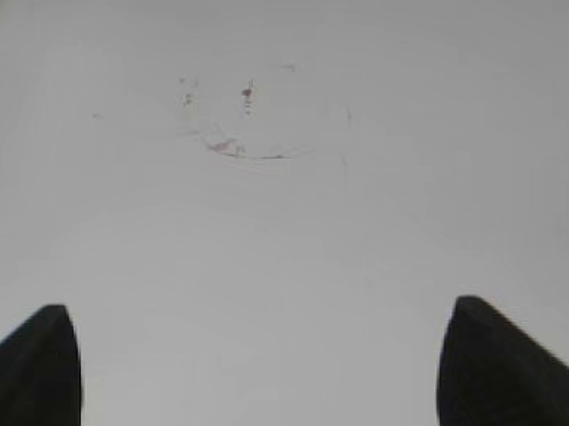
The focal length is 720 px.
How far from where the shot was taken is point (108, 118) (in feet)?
1.465

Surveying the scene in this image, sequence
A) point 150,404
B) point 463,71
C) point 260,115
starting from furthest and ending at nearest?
point 463,71
point 260,115
point 150,404

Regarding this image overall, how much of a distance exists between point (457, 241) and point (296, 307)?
0.325ft

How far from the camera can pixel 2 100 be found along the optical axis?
45.2 centimetres

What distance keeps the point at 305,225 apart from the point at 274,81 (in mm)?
121

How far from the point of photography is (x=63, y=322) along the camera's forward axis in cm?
10.9

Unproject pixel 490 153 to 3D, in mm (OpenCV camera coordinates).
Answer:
(125, -36, 440)

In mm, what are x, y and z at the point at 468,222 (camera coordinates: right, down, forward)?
(103, 5, 405)

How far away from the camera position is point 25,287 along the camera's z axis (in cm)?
36.7

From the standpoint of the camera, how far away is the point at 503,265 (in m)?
0.387

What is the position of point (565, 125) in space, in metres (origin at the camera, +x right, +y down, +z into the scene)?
(0.176, -0.055, 0.458)

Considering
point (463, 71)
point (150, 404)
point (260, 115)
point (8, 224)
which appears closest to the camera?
point (150, 404)

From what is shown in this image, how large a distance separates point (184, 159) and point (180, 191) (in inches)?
1.01

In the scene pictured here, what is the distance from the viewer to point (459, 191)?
419 mm

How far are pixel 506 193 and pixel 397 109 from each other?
0.089 m

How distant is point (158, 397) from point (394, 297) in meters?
0.128

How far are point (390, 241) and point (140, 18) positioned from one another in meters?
0.252

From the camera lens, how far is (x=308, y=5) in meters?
0.531

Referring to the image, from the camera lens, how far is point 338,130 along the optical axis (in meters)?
0.448

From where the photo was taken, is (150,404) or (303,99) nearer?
(150,404)

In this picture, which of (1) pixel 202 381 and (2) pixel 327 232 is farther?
(2) pixel 327 232

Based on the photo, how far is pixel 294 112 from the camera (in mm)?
457

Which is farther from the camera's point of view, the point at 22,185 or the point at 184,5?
the point at 184,5
